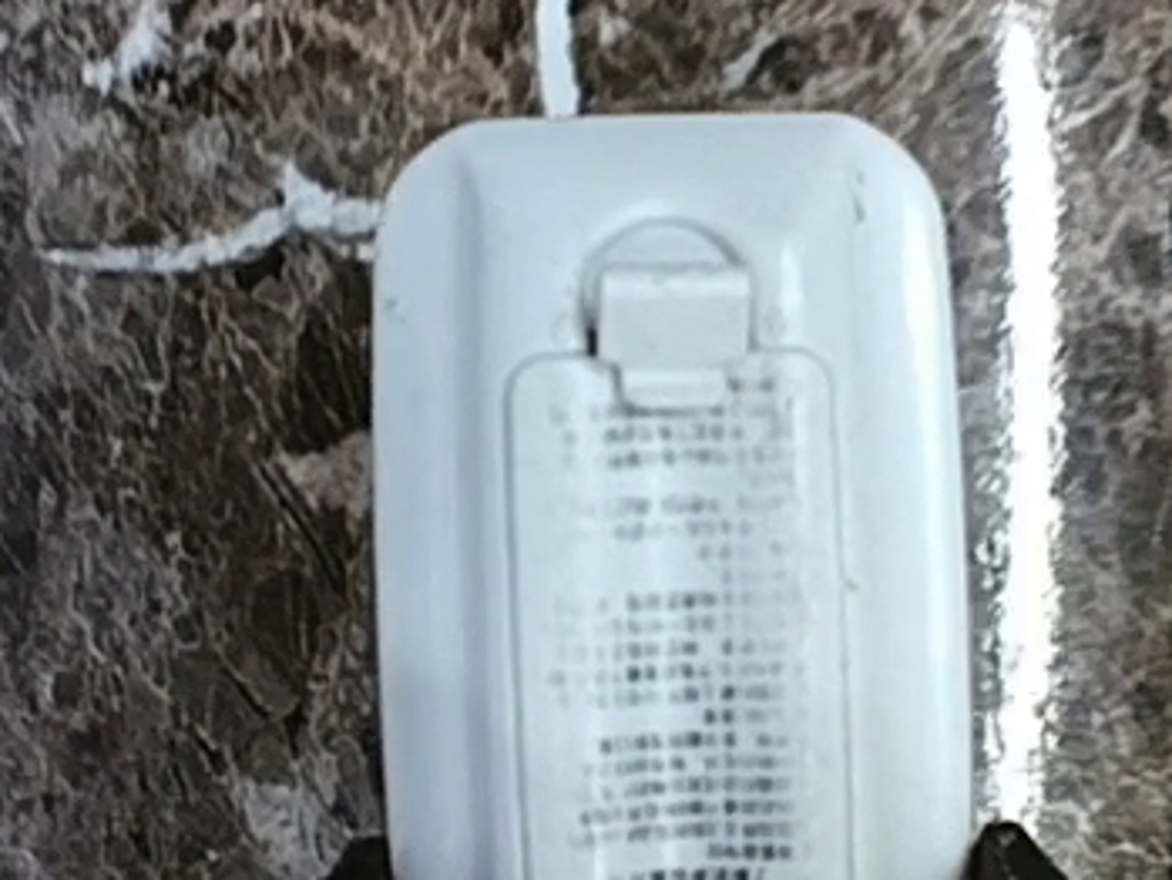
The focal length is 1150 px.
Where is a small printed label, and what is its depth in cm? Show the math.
Pixel: (673, 529)
Opposite edges: (523, 719), (846, 707)
Size in the image = √((846 − 523)² + (719 − 707)²) = 323 px
True size ≈ 2.3 cm
Depth = focal length × true size / size in the image = 1150 × 2.3 / 323 = 8.2 cm
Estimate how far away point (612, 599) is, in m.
0.08
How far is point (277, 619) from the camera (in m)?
0.16
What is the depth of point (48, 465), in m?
0.16
